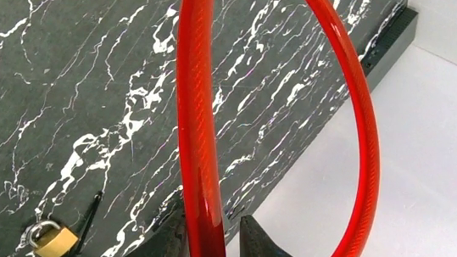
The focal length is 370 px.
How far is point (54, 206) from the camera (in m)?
0.352
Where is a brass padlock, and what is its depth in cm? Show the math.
Location: (52, 242)
Opposite edges: (35, 252), (62, 226)
Apparent size = √((62 − 35)² + (252 − 226)²) = 37 px
Actual size ≈ 3.5 cm
Depth = focal length × actual size / apparent size = 370 × 3.5 / 37 = 35.0 cm
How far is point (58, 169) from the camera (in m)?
0.326
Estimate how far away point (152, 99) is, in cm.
35.7
